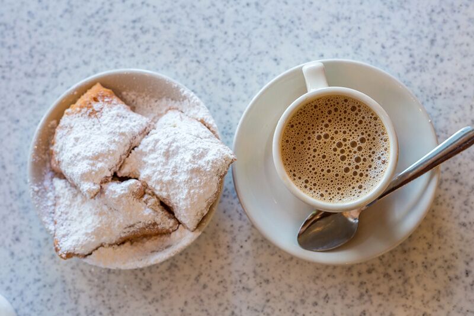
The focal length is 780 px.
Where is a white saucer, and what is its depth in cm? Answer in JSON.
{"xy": [289, 208], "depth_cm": 57.7}
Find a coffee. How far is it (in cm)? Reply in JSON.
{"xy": [335, 148], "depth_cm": 54.6}
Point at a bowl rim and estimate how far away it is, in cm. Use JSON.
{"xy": [45, 126], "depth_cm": 57.8}
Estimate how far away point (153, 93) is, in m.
0.585
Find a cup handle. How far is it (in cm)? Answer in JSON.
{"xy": [314, 76], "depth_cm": 54.1}
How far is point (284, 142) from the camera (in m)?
0.547
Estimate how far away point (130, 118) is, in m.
0.559
